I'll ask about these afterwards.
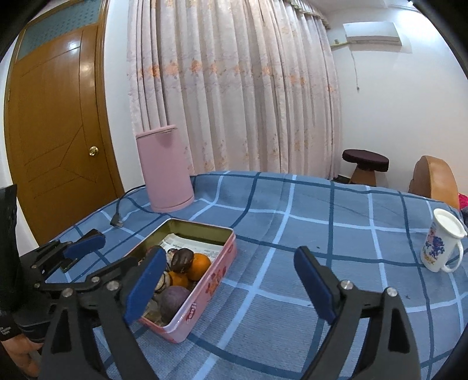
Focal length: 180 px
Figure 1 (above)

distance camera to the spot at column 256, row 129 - 135.4 cm
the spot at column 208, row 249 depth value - 32.3 cm
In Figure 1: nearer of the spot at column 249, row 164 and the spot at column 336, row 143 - the spot at column 249, row 164
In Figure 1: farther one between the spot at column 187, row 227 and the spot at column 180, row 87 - the spot at column 180, row 87
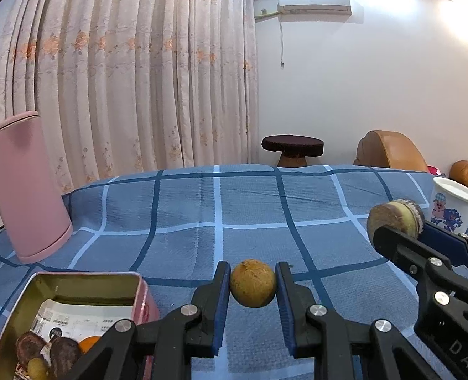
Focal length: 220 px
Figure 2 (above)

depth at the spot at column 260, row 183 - 36.0 cm
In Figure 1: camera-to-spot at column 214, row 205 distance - 48.4 cm
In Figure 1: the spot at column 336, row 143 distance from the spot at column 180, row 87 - 206.0 cm
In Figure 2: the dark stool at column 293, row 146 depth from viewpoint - 195.5 cm
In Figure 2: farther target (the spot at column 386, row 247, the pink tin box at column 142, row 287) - the pink tin box at column 142, row 287
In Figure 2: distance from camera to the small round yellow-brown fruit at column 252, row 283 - 10.0 cm
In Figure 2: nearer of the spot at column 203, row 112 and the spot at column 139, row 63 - the spot at column 139, row 63
